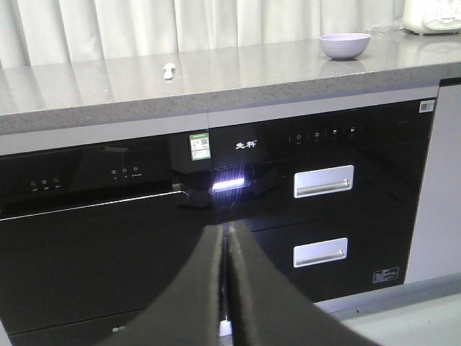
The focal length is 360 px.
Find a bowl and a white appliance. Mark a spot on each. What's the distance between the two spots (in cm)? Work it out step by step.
Bowl: pixel (338, 46), depth ≈ 91.8 cm
White appliance: pixel (425, 16), depth ≈ 119.6 cm
Gap in the image plane ≈ 42.2 cm
Depth gap = 119.6 − 91.8 = 27.8 cm
Total distance = √(gap in the image plane² + depth gap²) = √(42.2² + 27.8²) = 50.5 cm
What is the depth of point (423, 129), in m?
0.925
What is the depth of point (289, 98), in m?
0.815
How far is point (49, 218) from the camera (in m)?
0.815
